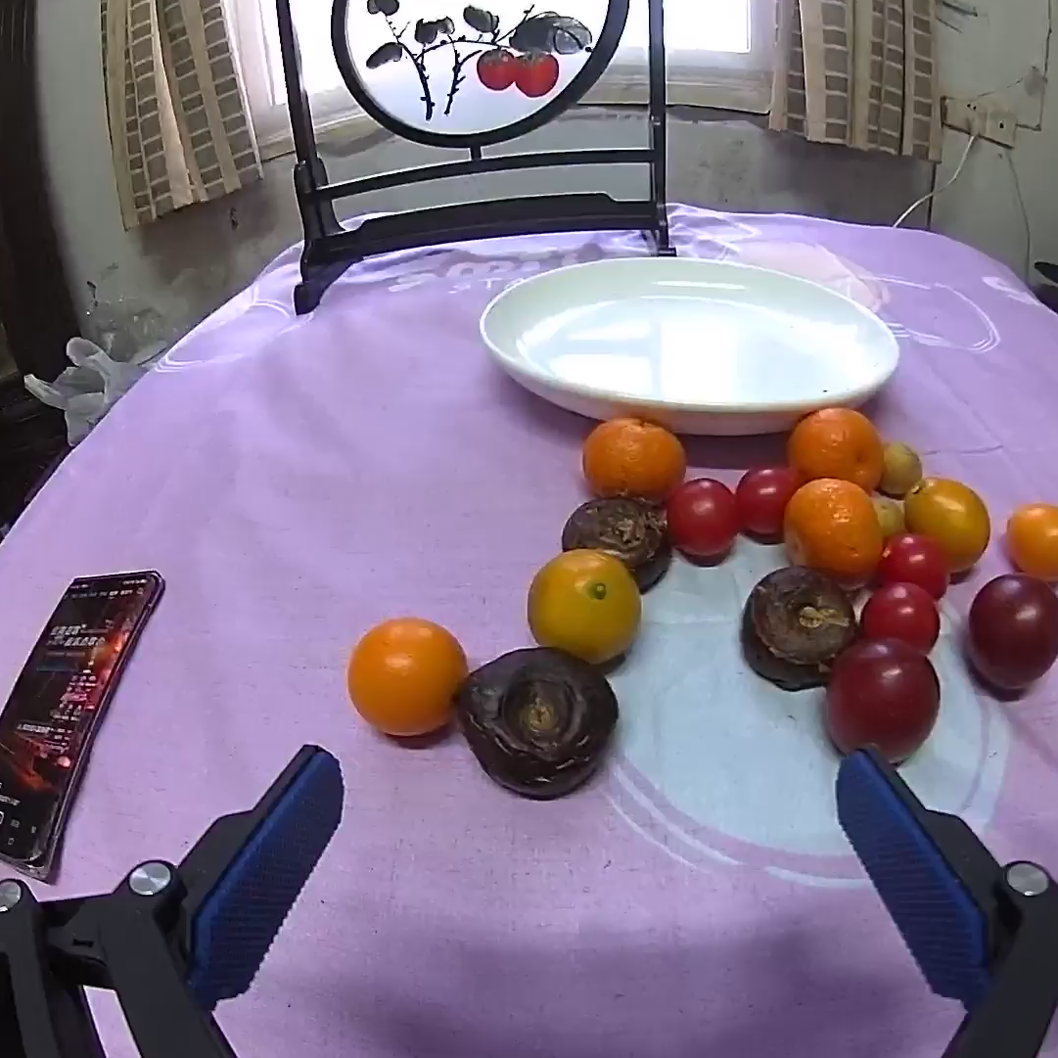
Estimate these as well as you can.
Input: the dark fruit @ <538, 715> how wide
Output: 44 millimeters
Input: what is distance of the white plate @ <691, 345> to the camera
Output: 362 millimeters
